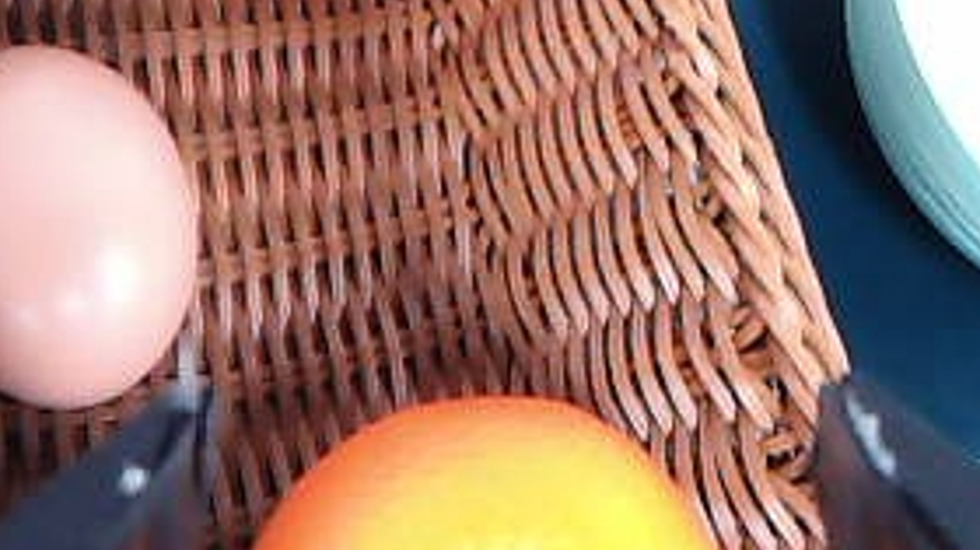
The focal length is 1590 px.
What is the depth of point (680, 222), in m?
0.274
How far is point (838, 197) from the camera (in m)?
0.348
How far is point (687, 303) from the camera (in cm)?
27.2
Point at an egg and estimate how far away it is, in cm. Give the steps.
Pixel: (47, 187)
Endpoints: (50, 47), (50, 404)
Apparent span = 404 − 47 = 357 px
Real span ≈ 5.7 cm
Depth = focal length × real span / apparent span = 1590 × 5.7 / 357 = 25.4 cm
